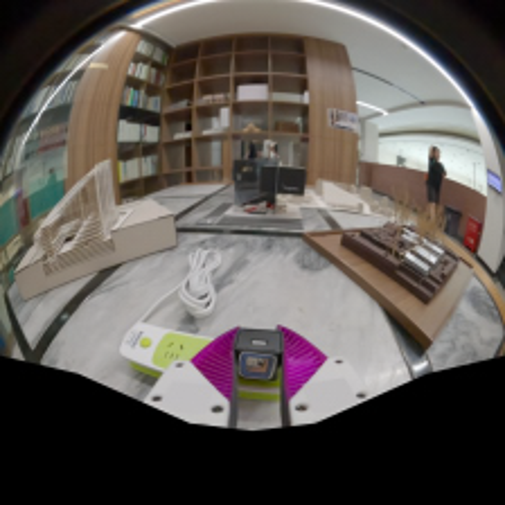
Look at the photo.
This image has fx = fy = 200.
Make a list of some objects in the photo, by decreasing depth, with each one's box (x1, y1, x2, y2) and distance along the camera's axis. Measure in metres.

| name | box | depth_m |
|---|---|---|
| white architectural model | [316, 178, 372, 214] | 1.038 |
| green white power strip | [119, 322, 282, 401] | 0.177 |

